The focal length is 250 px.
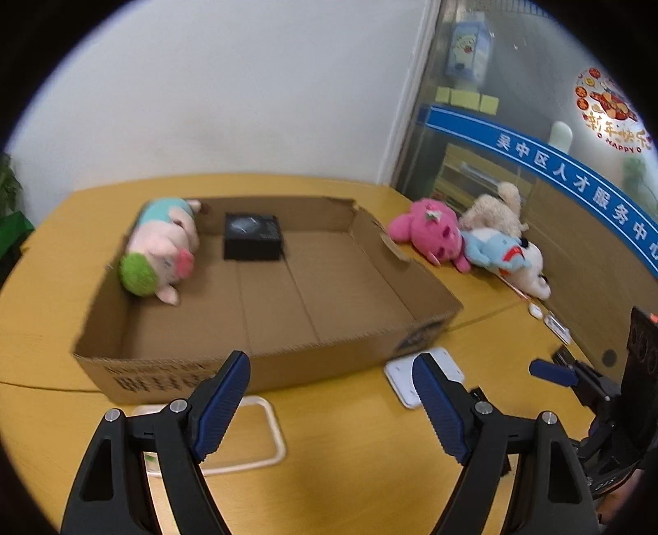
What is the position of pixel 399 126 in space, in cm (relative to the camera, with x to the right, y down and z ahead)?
(29.0, -64.9, 87.9)

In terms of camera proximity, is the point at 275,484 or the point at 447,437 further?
the point at 275,484

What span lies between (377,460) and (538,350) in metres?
0.434

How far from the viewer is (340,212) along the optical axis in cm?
52.5

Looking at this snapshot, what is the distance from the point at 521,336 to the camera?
410 mm

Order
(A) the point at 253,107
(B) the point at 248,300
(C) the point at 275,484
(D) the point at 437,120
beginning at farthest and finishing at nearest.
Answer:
(D) the point at 437,120, (A) the point at 253,107, (B) the point at 248,300, (C) the point at 275,484

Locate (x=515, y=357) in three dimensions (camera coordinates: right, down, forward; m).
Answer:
(0.340, 0.136, 0.359)

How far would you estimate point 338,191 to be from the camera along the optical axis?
831 mm

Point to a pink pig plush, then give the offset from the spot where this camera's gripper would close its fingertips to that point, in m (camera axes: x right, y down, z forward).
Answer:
(160, 250), offset (-0.199, -0.073, 0.117)

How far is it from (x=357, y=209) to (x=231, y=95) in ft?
1.918

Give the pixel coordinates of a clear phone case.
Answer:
(251, 436)

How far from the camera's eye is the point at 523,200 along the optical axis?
585 millimetres

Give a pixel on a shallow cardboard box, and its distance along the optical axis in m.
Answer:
[262,370], 0.205 m

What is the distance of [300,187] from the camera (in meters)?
0.785

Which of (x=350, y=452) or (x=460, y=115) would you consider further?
(x=460, y=115)

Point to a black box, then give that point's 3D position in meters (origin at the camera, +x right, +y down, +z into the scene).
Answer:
(251,236), at (-0.124, -0.073, 0.380)

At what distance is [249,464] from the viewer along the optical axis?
0.177 meters

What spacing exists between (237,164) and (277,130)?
0.184 m

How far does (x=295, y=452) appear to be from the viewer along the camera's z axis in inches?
7.81

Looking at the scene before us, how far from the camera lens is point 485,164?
2.259ft

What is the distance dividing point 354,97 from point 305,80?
0.198 meters
